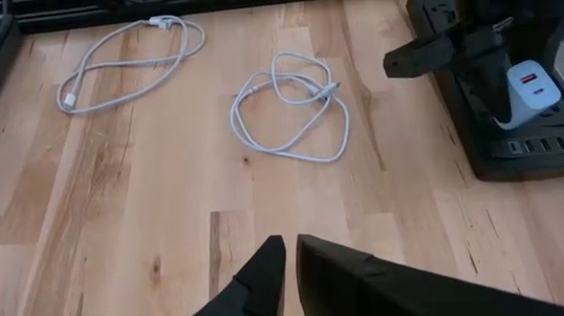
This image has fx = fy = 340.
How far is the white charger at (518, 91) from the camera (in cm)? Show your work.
True size ≈ 4.3 cm
Edges: (507, 73), (535, 117)
Size in the image = √((535 - 507)² + (117 - 73)²) = 52 px
Depth = focal length · true size / size in the image = 340 · 4.3 / 52 = 28.1 cm
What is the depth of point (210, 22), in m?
0.496
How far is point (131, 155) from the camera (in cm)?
38.9
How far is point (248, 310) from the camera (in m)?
0.057
